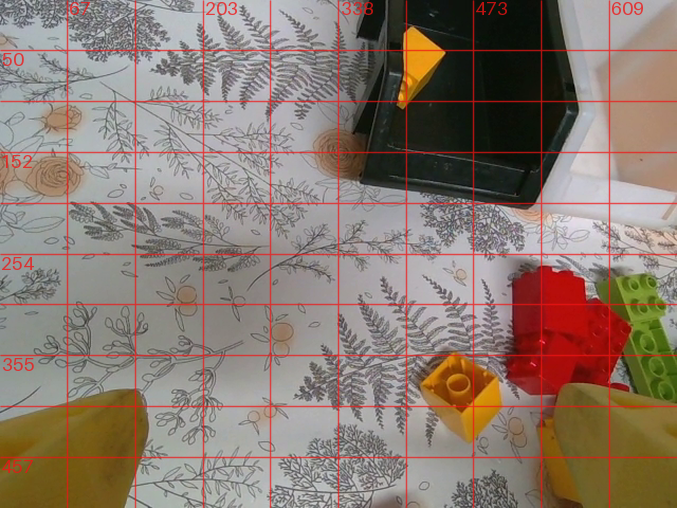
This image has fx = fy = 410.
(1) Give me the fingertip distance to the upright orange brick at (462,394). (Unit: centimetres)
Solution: 15.6 centimeters
